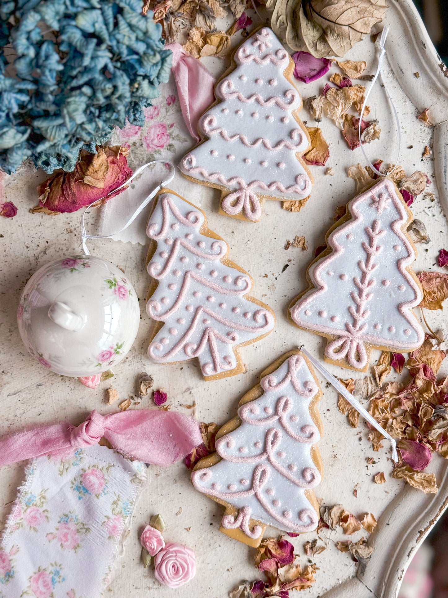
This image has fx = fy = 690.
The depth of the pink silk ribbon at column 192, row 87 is 0.36 meters.
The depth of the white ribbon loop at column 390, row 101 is 0.36 meters.
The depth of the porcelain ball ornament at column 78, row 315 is 0.31 meters.
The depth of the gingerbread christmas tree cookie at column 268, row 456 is 0.35 meters.
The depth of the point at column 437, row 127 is 0.36 meters.
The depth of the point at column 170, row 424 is 0.35 meters.
